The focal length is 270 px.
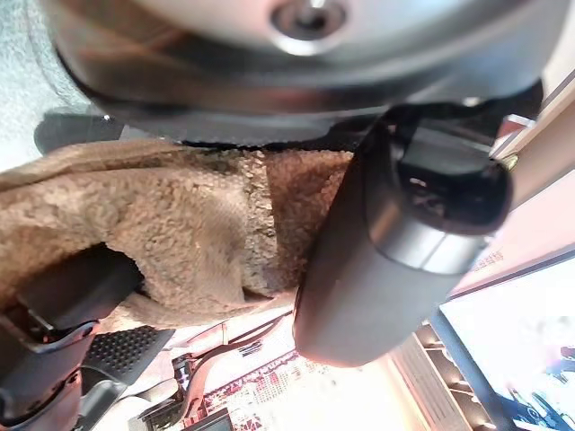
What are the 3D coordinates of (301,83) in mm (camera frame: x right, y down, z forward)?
(0, -26, 49)

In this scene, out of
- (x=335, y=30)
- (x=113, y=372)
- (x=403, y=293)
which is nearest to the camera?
(x=335, y=30)

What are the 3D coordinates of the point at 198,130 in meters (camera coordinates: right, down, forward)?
(-0.023, -0.022, 0.061)

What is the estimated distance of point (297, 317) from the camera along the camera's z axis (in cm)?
8.5

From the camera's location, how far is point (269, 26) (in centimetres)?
4.1

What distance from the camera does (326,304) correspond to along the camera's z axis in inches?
3.05

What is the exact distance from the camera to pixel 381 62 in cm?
4.5

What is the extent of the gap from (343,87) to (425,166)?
25 millimetres

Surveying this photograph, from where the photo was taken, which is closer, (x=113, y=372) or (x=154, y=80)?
(x=154, y=80)

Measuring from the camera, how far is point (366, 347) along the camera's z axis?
82 mm

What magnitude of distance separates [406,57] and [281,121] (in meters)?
0.026

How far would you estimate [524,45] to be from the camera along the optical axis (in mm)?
41

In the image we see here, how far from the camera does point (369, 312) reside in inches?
2.88

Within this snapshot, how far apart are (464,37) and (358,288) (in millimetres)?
54

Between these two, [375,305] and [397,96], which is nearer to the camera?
[397,96]

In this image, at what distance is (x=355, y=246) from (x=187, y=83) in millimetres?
48

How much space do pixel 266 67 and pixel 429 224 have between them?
0.043 meters

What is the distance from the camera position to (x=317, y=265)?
0.255 feet

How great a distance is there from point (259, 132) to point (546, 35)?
0.170 ft

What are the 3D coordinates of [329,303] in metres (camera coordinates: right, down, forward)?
(0.008, 0.022, 0.076)

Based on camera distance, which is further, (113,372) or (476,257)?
(113,372)

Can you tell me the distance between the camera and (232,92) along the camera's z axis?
0.051m

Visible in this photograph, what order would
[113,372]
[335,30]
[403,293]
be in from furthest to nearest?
[113,372] → [403,293] → [335,30]
